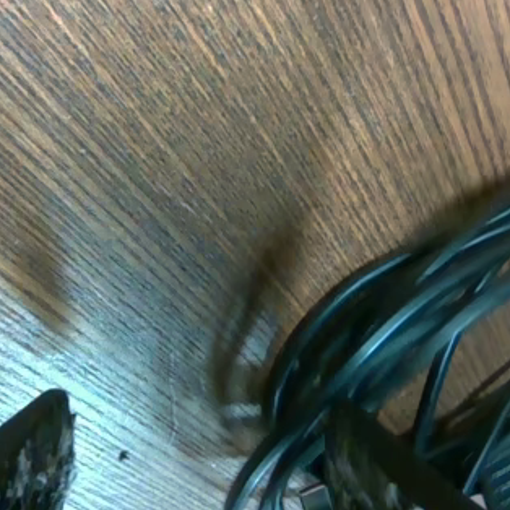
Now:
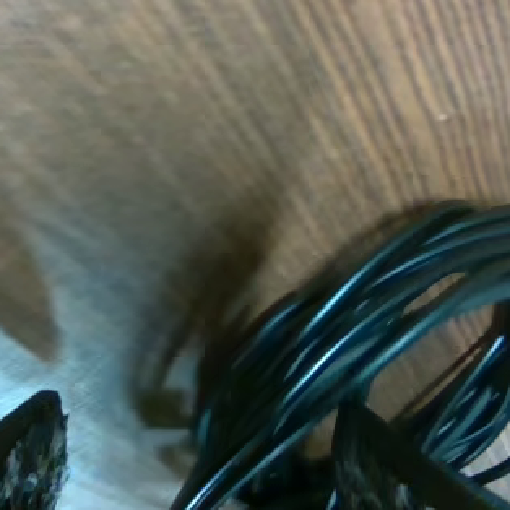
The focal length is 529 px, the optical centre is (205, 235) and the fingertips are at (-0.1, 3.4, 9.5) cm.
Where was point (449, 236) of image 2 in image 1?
out of view
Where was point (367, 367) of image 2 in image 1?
[428, 349]
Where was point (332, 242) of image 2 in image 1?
[417, 229]
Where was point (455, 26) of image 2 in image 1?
out of view
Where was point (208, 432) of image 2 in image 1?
[278, 410]
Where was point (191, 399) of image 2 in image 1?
[264, 377]
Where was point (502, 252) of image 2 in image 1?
out of view
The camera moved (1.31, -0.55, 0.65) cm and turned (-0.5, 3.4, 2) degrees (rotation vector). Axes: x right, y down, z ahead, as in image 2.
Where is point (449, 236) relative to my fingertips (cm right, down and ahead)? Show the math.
Match in image 1: out of view, so can't triangulate
Depth ≈ 11.5 cm
Right of the camera = (x - centre x) · depth / focal length = (449 - 205) · 11.5 / 529 = 5.3 cm
Down from the camera = (y - centre y) · depth / focal length = (236 - 235) · 11.5 / 529 = 0.0 cm
From the fingertips = (right, down, depth) - fingertips = (5.3, 0.0, 11.5) - (-0.1, 3.4, 9.5) = (5.4, -3.4, 2.0) cm
Would closing now pinch that exact spot? no
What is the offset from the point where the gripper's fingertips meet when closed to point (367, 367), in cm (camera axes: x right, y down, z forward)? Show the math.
Match in image 1: (428, 349)
Lens distortion: small
Without the rotation = (428, 349) rotated by (0.5, -3.4, -2) degrees = (395, 335)
Disparity in y = 335 - 367 = -32 px
Pixels from centre = 335 - 235 = 100 px
Depth = (focal length · move down - pixels from centre · move ahead) / disparity = (529 · (-0.55) - 100 · 0.65) / (-32) = (-290.95 - 65) / (-32) = -355.95 / (-32) = 11.1 cm
Right of the camera = (x - centre x) · depth / focal length = (367 - 205) · 11.1 / 529 = 3.4 cm
Down from the camera = (y - centre y) · depth / focal length = (367 - 235) · 11.1 / 529 = 2.8 cm
From the fingertips = (right, down, depth) - fingertips = (3.4, 2.8, 11.1) - (-0.1, 3.4, 9.5) = (3.5, -0.6, 1.6) cm
Would closing now pinch that exact spot? no
